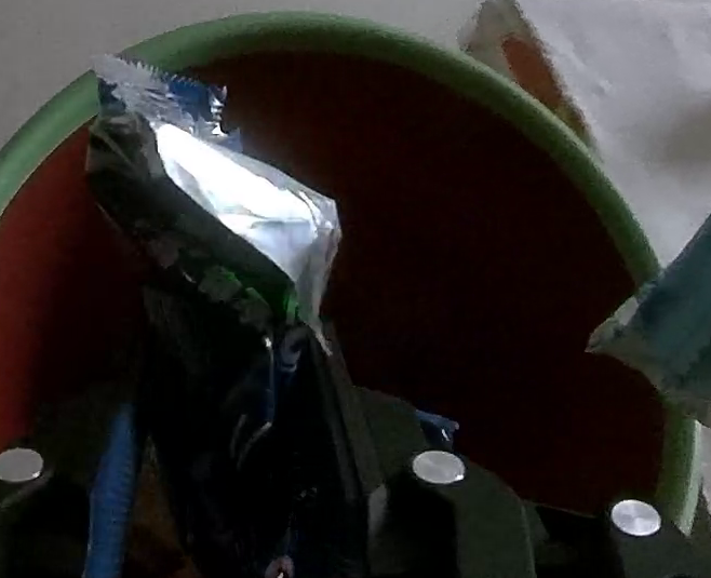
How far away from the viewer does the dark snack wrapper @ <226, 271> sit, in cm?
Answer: Estimated at 9.7 cm.
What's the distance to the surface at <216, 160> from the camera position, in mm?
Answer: Roughly 102 mm.
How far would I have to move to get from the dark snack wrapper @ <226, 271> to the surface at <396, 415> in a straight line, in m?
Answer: The distance is about 0.033 m.
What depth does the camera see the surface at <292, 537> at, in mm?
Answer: Roughly 101 mm from the viewpoint.
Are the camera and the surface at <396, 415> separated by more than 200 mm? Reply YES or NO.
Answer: NO.
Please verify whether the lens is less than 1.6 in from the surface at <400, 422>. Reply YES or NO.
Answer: NO.
